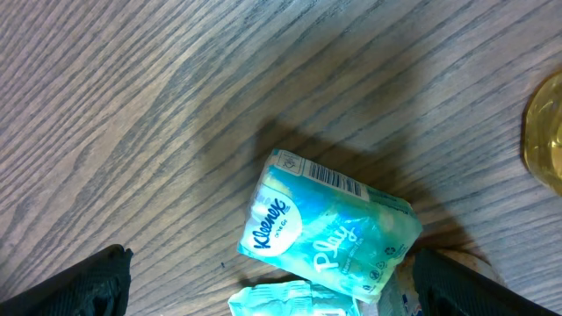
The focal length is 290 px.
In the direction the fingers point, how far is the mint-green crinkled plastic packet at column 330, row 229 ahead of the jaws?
3.1 centimetres

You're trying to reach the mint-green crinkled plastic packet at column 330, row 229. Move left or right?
right

